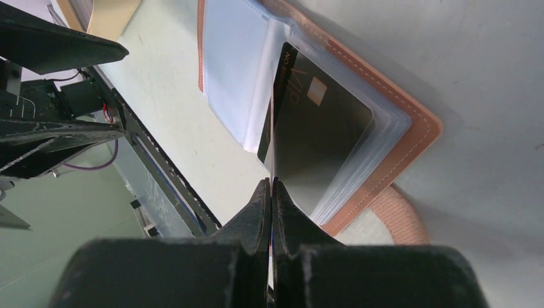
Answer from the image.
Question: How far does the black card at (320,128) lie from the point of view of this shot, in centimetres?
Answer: 12.9 cm.

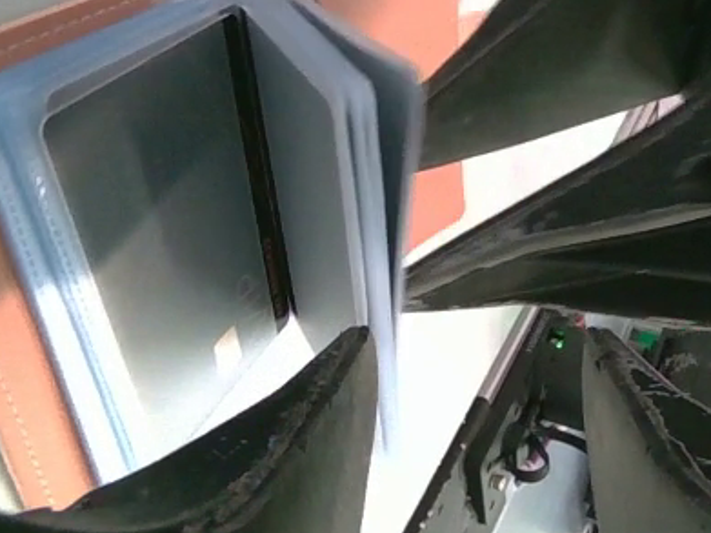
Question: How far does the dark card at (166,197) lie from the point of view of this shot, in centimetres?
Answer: 17.4 cm.

